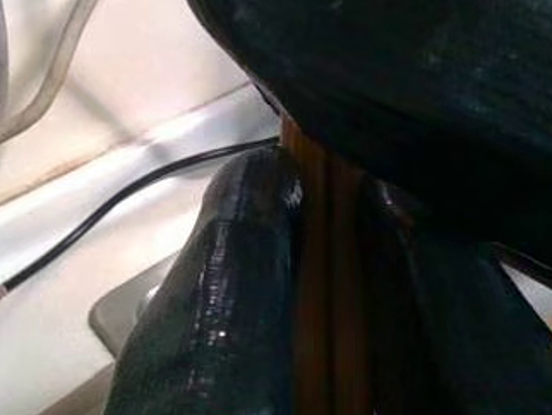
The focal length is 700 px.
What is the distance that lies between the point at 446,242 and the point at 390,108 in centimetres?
1.6

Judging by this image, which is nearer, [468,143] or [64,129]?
[468,143]

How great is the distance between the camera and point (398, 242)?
0.254ft

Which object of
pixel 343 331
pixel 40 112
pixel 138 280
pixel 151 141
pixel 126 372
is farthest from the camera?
pixel 151 141

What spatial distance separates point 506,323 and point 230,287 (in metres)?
0.026

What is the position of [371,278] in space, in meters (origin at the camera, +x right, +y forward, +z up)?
(0.012, 0.090, -0.009)

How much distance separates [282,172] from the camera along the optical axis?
0.299 ft

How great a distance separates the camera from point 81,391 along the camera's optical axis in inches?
12.51

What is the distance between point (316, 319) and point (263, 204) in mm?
20

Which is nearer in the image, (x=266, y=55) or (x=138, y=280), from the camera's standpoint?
(x=266, y=55)

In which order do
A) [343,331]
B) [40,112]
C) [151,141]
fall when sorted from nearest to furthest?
[343,331], [40,112], [151,141]

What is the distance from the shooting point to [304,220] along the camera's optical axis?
0.316ft

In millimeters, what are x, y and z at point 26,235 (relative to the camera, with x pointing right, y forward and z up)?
(-144, 403, -16)

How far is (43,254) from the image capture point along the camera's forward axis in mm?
407

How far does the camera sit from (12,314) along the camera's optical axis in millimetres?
377

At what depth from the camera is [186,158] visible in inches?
17.61

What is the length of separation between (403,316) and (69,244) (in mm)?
366

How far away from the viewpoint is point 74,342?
357mm

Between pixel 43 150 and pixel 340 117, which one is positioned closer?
pixel 340 117

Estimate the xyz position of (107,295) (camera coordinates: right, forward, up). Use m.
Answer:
(-0.090, 0.376, -0.047)

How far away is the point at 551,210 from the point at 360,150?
20mm

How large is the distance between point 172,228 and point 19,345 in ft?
0.349

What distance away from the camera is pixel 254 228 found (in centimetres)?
7.7
